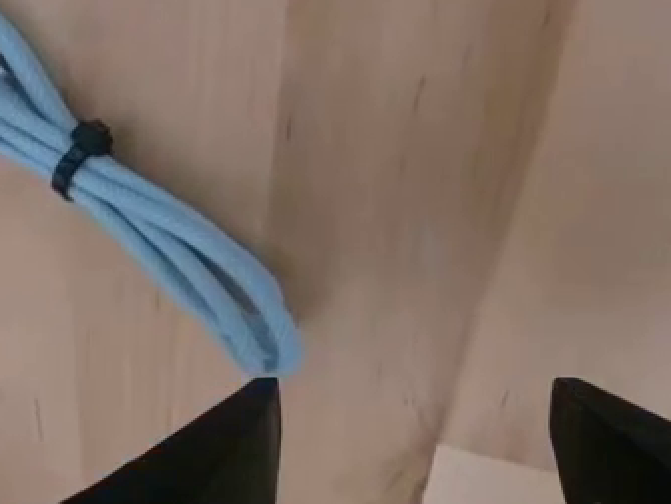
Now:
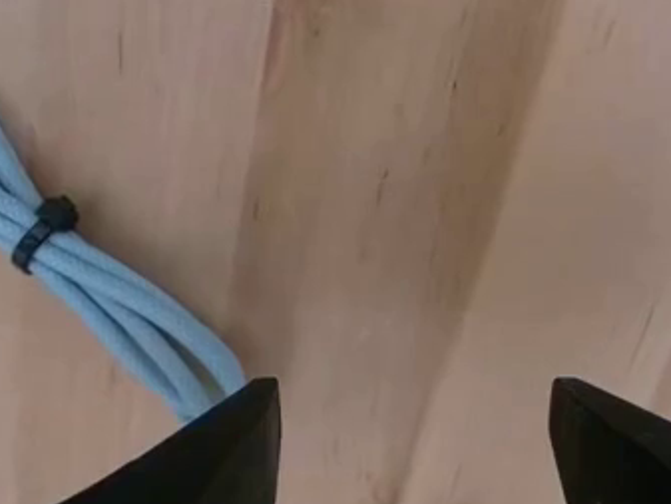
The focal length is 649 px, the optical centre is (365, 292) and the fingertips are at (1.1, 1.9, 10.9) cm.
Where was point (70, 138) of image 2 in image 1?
[102, 59]
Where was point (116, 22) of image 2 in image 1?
out of view
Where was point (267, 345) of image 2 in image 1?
[306, 265]
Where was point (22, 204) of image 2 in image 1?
[57, 129]
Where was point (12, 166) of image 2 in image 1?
[46, 91]
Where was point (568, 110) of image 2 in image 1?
out of view
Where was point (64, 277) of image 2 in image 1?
[103, 203]
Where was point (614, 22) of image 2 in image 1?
out of view
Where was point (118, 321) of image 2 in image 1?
[157, 246]
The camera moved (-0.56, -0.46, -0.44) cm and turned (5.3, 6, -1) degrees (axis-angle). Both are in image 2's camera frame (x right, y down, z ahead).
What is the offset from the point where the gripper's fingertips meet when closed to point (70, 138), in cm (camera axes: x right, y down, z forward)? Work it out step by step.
In image 1: (102, 59)
Lens distortion: small
Corrected for the turn = (102, 59) rotated by (-5.3, -6, 1) degrees = (32, 110)
Disparity in x = 32 − 70 = -38 px
Pixels from centre = 32 − 365 = -333 px
Depth = (focal length × move right − pixels from centre × move ahead) ÷ disparity = (649 × (-0.56) − (-333) × (-0.44)) ÷ (-38) = (-363.44 − 146.52) ÷ (-38) = -509.96 ÷ (-38) = 13.4 cm
Right of the camera = (x − centre x) × depth ÷ focal length = (70 − 365) × 13.4 ÷ 649 = -6.1 cm
Down from the camera = (y − centre y) × depth ÷ focal length = (138 − 292) × 13.4 ÷ 649 = -3.2 cm
From the fingertips = (right, down, depth) − fingertips = (-6.1, -3.2, 13.4) − (1.1, 1.9, 10.9) = (-7.2, -5.1, 2.5) cm
Between the fingers? no
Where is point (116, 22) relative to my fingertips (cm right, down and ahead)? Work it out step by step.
In image 1: out of view, so can't triangulate
Depth by eye ≈ 12.3 cm
Right of the camera = (x − centre x) × depth ÷ focal length = (116 − 365) × 12.3 ÷ 649 = -4.7 cm
Down from the camera = (y − centre y) × depth ÷ focal length = (22 − 292) × 12.3 ÷ 649 = -5.1 cm
From the fingertips = (right, down, depth) − fingertips = (-4.7, -5.1, 12.3) − (1.1, 1.9, 10.9) = (-5.8, -7.0, 1.4) cm
Between the fingers? no
